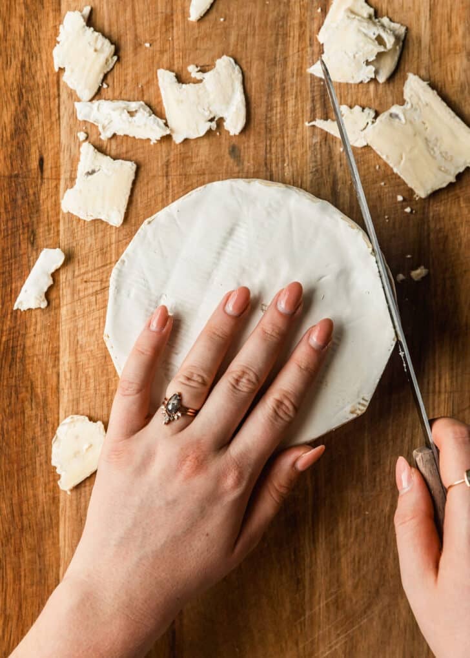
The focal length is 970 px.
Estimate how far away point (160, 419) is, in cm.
45.9
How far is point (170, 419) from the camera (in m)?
0.457
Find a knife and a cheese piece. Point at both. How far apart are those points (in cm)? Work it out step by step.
Knife: pixel (429, 449), depth ≈ 42.7 cm
Cheese piece: pixel (263, 264), depth ≈ 46.7 cm
Gap across the image ≈ 11.1 cm
Depth gap = 46.7 - 42.7 = 4.0 cm
Straight-line distance = √(gap across the image² + depth gap²) = √(11.1² + 4.0²) = 11.8 cm
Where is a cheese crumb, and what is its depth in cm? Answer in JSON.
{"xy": [82, 55], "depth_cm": 50.7}
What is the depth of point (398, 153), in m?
0.497
